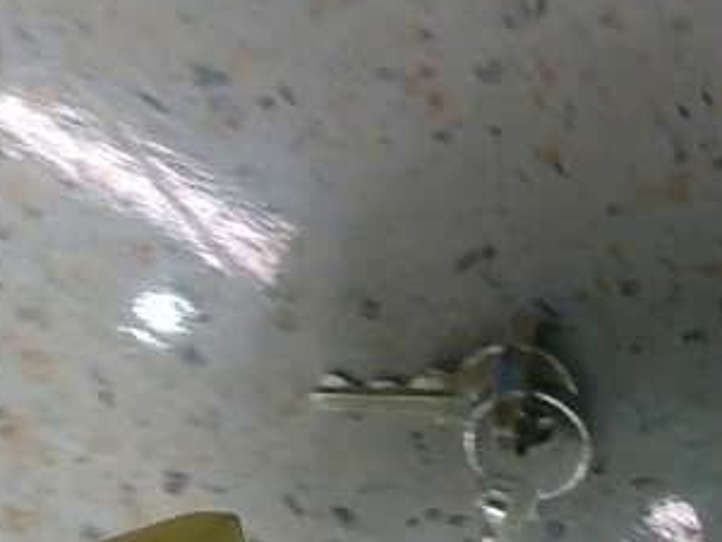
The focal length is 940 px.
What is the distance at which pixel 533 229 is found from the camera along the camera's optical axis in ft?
0.330

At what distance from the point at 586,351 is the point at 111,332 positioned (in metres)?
0.056

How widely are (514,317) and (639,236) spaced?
0.054 ft

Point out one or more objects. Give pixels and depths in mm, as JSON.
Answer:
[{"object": "key", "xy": [411, 392], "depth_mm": 109}]

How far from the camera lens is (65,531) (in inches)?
5.02

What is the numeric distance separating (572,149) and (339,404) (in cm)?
4.0

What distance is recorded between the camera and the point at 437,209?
0.338ft

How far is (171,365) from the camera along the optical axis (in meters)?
0.117

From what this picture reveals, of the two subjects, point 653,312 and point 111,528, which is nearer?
point 653,312

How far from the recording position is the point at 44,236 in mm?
116

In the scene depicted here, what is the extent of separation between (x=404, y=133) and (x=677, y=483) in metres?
0.050

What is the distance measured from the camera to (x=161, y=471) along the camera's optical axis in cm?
12.1

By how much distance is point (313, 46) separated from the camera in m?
0.102

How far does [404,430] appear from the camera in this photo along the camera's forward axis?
0.111 m

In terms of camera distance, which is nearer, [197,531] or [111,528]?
[197,531]

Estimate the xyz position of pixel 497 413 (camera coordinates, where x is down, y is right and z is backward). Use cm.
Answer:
(1.6, 1.5, -10.3)

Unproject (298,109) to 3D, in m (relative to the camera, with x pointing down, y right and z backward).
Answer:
(-0.018, -0.007, -0.104)
